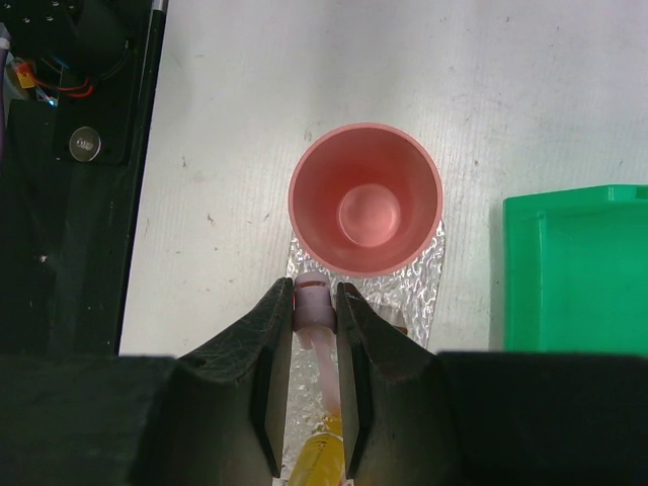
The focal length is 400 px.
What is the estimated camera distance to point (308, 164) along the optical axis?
0.212 meters

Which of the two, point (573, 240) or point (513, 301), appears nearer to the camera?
point (513, 301)

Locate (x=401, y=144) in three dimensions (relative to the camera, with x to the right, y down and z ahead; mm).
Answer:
(41, -51, 208)

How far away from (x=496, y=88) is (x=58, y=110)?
14.38 inches

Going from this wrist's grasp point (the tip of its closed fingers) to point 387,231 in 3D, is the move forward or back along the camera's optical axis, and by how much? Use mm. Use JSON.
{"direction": "forward", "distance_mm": 153}

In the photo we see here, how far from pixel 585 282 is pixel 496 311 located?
6.5cm

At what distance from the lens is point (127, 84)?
0.335m

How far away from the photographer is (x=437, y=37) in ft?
1.002

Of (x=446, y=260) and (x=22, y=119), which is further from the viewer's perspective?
(x=22, y=119)

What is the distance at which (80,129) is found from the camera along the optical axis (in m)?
0.341

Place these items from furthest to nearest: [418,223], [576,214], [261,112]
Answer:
[261,112]
[576,214]
[418,223]

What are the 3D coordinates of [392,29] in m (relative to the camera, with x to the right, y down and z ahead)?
(0.055, -0.166, 0.311)

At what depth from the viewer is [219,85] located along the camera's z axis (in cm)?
33.2

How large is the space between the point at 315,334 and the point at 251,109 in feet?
0.794

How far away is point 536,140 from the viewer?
0.293 meters

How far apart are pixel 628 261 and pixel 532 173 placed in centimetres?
9.0

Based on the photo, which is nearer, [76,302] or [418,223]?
[418,223]

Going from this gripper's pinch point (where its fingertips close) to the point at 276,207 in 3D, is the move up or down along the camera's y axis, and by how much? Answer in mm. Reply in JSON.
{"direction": "up", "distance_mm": 47}

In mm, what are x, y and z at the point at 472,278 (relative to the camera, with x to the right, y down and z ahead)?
(113, 28, 298)

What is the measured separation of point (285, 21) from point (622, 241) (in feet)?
1.006

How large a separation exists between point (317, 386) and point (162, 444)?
297 millimetres

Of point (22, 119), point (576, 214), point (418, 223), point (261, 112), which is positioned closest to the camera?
point (418, 223)

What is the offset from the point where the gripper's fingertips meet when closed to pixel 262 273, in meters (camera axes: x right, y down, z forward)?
(-0.045, 0.007, 0.173)

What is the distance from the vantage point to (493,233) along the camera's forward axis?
0.972 ft

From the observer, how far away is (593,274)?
28.3 centimetres

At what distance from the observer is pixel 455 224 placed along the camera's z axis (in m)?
0.301

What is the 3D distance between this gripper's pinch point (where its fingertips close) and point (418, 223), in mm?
110
